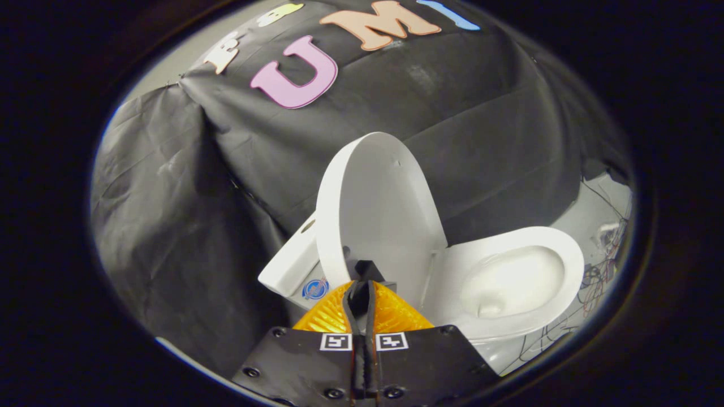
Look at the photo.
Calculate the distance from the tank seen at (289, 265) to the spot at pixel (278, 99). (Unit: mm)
About 662 mm
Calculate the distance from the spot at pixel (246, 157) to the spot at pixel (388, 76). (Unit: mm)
About 655 mm
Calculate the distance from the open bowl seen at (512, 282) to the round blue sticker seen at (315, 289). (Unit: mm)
About 463 mm
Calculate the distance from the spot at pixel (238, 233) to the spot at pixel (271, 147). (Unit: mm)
About 388 mm
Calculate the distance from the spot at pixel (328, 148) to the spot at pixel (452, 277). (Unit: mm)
About 594 mm
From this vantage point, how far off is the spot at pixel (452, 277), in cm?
About 38.0 cm
